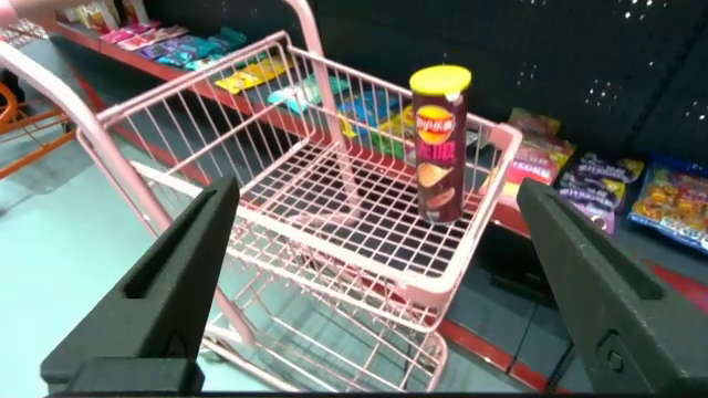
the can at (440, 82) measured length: 217 millimeters
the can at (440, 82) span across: 62 millimeters
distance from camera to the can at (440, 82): 413 millimeters
